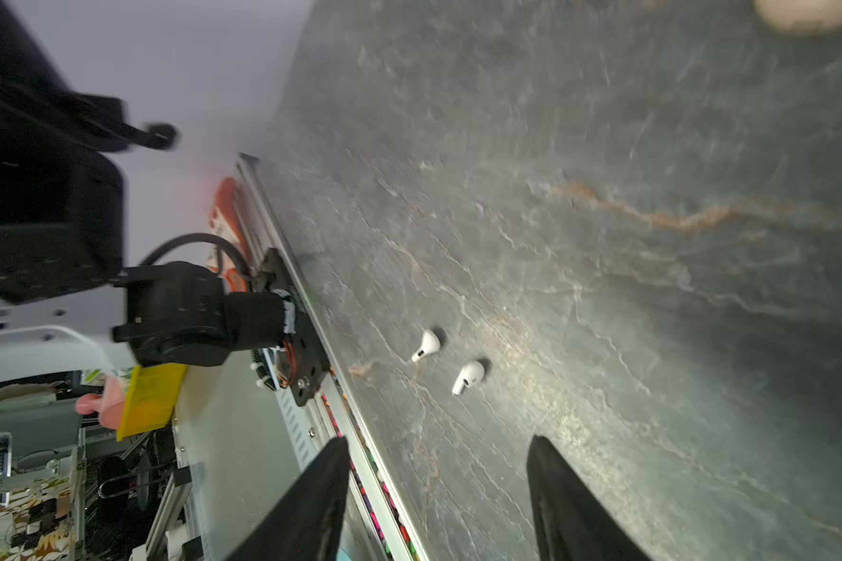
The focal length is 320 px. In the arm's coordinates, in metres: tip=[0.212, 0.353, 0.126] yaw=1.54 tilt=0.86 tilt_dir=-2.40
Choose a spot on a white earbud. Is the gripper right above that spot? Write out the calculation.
White earbud: at (471, 373)
Going straight down, the gripper lands at: (563, 388)
Gap right in the image ≈ -0.055 m
Gap up in the image ≈ 0.003 m
Image right, in the arm's axes = (cos(yaw), sin(yaw)) = (cos(1.54), sin(1.54)) = (0.031, 1.000)
Image up, in the arm's axes = (-sin(yaw), cos(yaw)) = (-1.000, 0.031)
Move = gap right · image right + gap up · image up = -0.055 · (0.031, 1.000) + 0.003 · (-1.000, 0.031) = (-0.005, -0.055) m
New position = tip + move = (0.212, 0.353) + (-0.005, -0.055) = (0.207, 0.298) m
Distance to move = √((-0.005)² + (-0.055)²) = 0.055 m
Lined up (within 0.02 m)? 0.055 ≥ 0.02, so no
